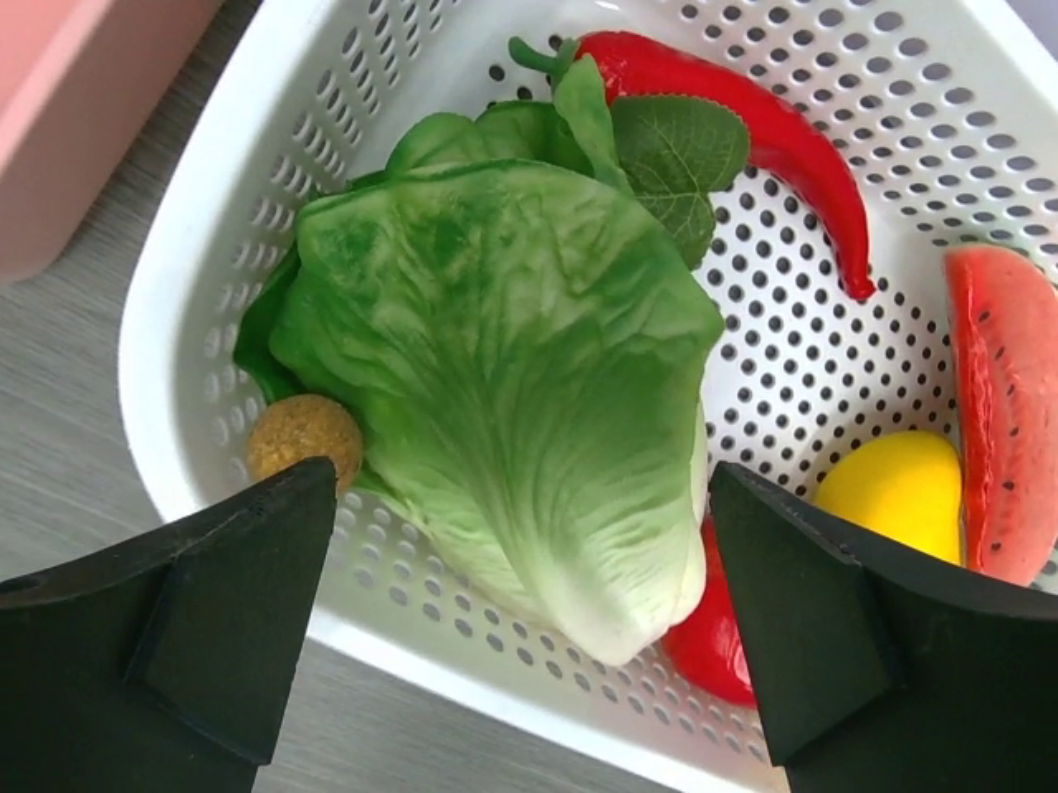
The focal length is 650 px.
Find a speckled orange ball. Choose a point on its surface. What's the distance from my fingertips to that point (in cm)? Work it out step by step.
Where the fingertips would meet: at (519, 474), depth ≈ 14.9 cm
Speckled orange ball: at (300, 428), depth ≈ 15.8 cm
Ahead = object depth - fingertip depth = 15.8 - 14.9 = 0.9 cm
Right of the fingertips ≈ -5.4 cm
Down from the fingertips ≈ -1.0 cm
Total distance = √(ahead² + right² + down²) = √(0.9² + (-5.4)² + (-1.0)²) = 5.6 cm
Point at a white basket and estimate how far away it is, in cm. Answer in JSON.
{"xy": [919, 86], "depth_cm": 21.2}
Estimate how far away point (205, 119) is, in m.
0.133
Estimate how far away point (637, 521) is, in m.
0.176
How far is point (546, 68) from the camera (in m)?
0.219
